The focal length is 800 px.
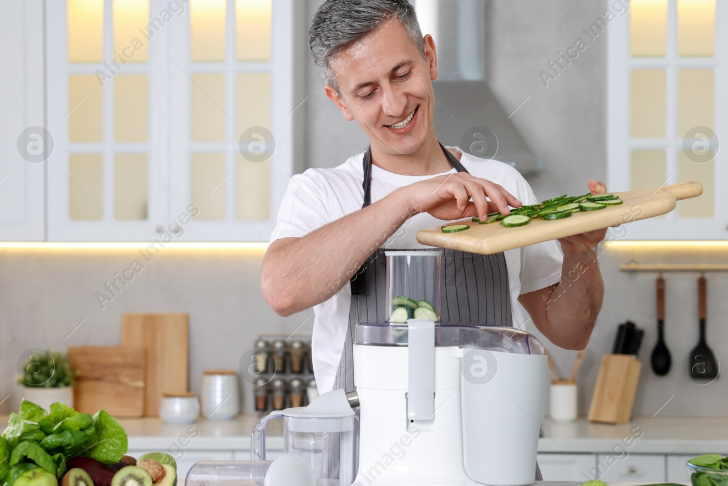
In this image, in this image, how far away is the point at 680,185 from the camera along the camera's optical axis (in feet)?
4.00

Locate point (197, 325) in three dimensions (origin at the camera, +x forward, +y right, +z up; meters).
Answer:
(3.02, -0.63, -0.31)

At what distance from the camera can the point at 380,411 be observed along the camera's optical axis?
3.59 feet

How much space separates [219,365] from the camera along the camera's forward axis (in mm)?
3002

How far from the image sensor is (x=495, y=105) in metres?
2.72

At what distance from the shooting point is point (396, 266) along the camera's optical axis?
114 cm

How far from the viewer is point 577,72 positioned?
2971mm

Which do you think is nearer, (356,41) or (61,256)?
(356,41)

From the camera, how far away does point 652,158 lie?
2.64m

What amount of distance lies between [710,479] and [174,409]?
2024mm

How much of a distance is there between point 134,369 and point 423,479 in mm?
2066

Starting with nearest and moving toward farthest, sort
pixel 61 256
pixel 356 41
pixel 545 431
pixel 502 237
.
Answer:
pixel 502 237 < pixel 356 41 < pixel 545 431 < pixel 61 256

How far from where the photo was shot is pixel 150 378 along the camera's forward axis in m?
2.95

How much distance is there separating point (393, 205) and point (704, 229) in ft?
5.81

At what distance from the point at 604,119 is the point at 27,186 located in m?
2.04

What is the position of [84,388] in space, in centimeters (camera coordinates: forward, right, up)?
(291, -102, -53)

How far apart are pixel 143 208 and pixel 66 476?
1.77m

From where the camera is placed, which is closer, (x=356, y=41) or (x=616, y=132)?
(x=356, y=41)

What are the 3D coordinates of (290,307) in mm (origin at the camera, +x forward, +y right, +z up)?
(1325, -122, -107)

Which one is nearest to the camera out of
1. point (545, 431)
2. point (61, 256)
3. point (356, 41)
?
point (356, 41)

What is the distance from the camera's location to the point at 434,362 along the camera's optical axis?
1078mm

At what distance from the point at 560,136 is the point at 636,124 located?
361mm

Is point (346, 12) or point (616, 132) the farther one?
point (616, 132)
